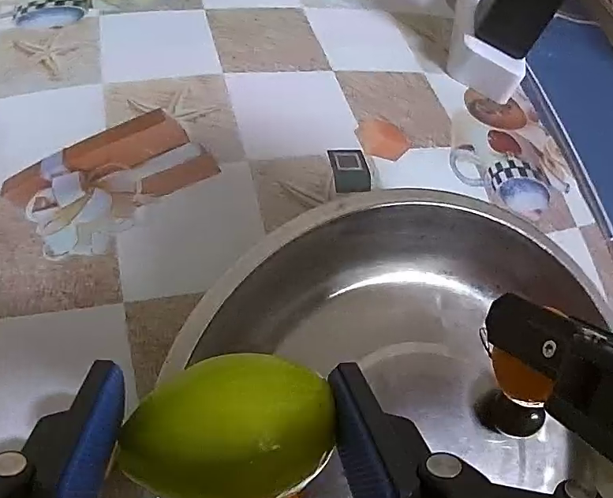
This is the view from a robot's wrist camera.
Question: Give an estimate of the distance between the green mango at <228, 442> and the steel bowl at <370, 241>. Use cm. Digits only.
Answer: 13.1

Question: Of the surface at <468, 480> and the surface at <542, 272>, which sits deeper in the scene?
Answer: surface at <542, 272>

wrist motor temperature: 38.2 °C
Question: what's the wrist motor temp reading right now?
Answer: 38.2 °C

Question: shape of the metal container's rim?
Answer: round

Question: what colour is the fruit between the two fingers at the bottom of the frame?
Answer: It's a yellowish green.

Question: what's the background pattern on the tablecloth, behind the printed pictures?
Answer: It's a checkerboard of alternating beige and white squares.

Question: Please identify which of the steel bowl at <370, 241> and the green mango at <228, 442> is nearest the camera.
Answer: green mango

